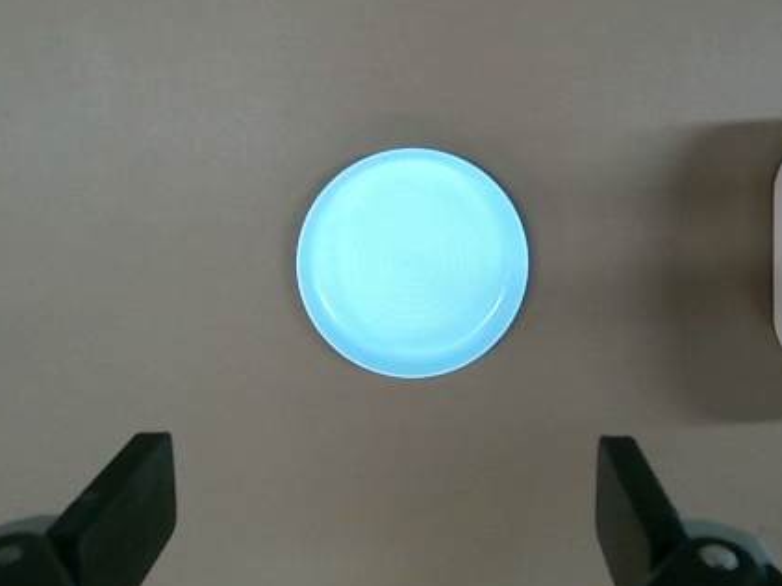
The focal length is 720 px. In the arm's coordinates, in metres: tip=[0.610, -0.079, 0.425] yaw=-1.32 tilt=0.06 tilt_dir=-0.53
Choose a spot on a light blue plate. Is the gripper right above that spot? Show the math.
Light blue plate: at (414, 242)
Spot straight below the gripper: (396, 258)
Gap right in the image ≈ 0.016 m
Gap up in the image ≈ 0.013 m
Image right, in the arm's axes = (cos(yaw), sin(yaw)) = (cos(-1.32), sin(-1.32)) = (0.248, -0.969)
Image up, in the arm's axes = (-sin(yaw), cos(yaw)) = (0.969, 0.248)
Move = gap right × image right + gap up × image up = 0.016 × (0.248, -0.969) + 0.013 × (0.969, 0.248) = (0.017, -0.012) m
Goal = tip + move = (0.610, -0.079) + (0.017, -0.012) = (0.627, -0.091) m
Distance to move = √(0.017² + (-0.012)²) = 0.021 m
Lined up (within 0.02 m)? 0.021 ≥ 0.02, so no
